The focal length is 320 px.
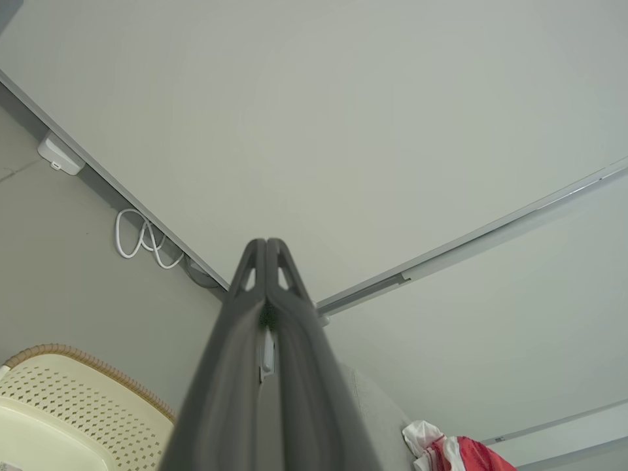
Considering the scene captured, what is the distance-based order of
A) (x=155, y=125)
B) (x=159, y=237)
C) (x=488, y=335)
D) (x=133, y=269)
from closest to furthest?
1. (x=155, y=125)
2. (x=133, y=269)
3. (x=159, y=237)
4. (x=488, y=335)

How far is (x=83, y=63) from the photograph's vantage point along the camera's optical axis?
53.9 centimetres

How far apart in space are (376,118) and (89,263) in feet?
2.173

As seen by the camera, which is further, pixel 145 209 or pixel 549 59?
pixel 145 209

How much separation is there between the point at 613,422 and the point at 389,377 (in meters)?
0.836

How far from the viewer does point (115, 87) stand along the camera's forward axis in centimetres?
57.1

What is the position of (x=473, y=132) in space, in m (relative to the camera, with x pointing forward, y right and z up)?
(0.694, 0.330, 0.214)

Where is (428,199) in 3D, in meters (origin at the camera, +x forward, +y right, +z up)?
(0.782, 0.267, 0.084)

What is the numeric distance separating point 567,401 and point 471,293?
2.629 feet

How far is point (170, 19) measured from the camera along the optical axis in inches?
20.47

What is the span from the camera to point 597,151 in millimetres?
741

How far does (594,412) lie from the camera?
51.56 inches

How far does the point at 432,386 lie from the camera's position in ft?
4.034

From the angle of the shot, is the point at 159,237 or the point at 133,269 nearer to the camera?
the point at 133,269

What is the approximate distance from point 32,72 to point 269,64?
46.5 cm

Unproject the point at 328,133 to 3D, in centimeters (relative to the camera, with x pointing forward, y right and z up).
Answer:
(66.8, 3.0, 21.3)

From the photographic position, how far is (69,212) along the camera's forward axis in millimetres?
619

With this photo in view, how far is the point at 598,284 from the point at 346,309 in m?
0.703

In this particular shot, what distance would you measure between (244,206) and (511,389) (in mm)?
1210

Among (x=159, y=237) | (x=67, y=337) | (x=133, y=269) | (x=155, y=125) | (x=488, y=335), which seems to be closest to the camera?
(x=67, y=337)

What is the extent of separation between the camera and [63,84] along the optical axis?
1.819ft

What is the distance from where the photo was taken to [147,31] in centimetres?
52.5
